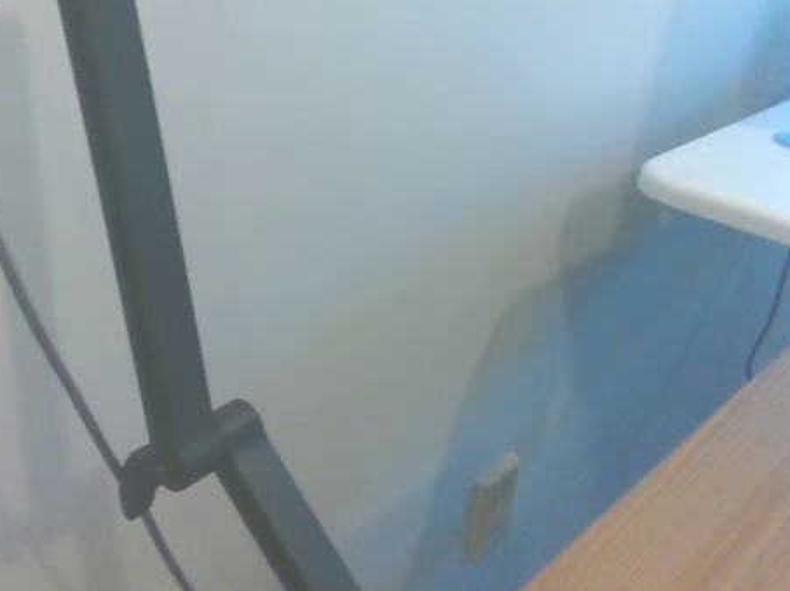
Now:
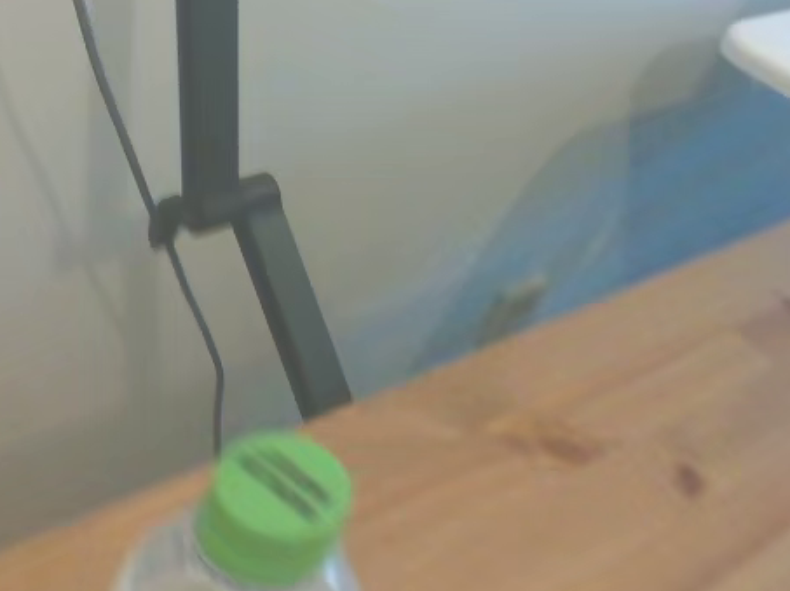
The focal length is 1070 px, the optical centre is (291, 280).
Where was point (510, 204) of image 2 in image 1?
[468, 384]
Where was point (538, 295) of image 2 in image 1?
[509, 473]
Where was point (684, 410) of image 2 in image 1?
out of view
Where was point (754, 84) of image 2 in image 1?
[669, 221]
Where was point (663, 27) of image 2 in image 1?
[581, 179]
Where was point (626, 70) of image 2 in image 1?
[555, 227]
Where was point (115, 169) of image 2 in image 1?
[57, 431]
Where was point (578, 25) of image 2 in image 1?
[504, 190]
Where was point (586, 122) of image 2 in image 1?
[527, 286]
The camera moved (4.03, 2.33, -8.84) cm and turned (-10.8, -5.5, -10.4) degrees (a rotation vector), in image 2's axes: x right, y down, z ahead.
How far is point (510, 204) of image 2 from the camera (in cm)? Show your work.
In image 1: (468, 384)
Lens distortion: small
With the camera's turn undone = (468, 384) rotated by (10.8, 5.5, 10.4) degrees = (571, 223)
Parallax in x = 571 - 510 = 61 px
Pixels from centre = 571 - 291 = 280 px
Depth = (focal length * move right - pixels from centre * move ahead) / parallax = (1070 * 4.03 - 280 * (-8.84)) / 61 = (4312.1 - (-2475.2)) / 61 = 6787.3 / 61 = 111.3 cm
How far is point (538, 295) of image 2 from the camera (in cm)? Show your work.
In image 1: (509, 473)
Lens distortion: small
With the camera's turn undone = (509, 473) rotated by (10.8, 5.5, 10.4) degrees = (592, 318)
Parallax in x = 592 - 538 = 54 px
Pixels from centre = 592 - 291 = 301 px
Depth = (focal length * move right - pixels from centre * move ahead) / parallax = (1070 * 4.03 - 301 * (-8.84)) / 54 = (4312.1 - (-2660.84)) / 54 = 6972.94 / 54 = 129.1 cm
